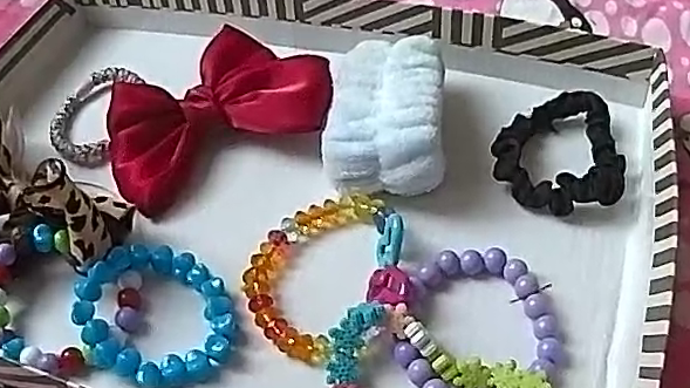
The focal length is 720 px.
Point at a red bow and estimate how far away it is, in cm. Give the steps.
Position in the image: (255, 90)
Edge pixels: (111, 163), (313, 55)
Apparent span = √((313 - 111)² + (163 - 55)²) = 229 px
True span ≈ 10.6 cm
Depth = focal length · true span / apparent span = 720 · 10.6 / 229 = 33.3 cm
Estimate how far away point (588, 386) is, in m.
0.237
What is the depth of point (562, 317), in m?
0.256
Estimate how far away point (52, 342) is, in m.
0.274
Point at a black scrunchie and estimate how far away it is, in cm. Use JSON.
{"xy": [601, 185], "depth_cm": 27.5}
